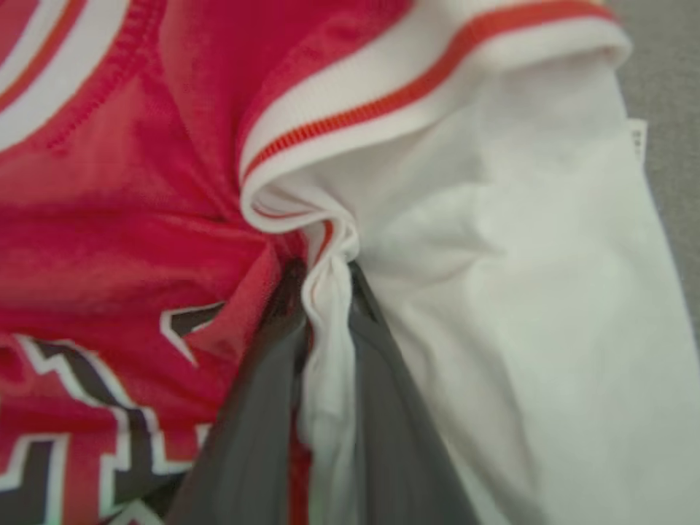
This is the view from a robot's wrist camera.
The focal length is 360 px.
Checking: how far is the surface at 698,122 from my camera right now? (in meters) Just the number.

0.11

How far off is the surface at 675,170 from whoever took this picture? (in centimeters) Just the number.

11

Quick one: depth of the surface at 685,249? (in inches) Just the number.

4

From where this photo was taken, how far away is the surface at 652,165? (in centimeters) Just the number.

11

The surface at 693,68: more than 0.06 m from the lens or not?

yes

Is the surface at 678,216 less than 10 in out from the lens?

yes

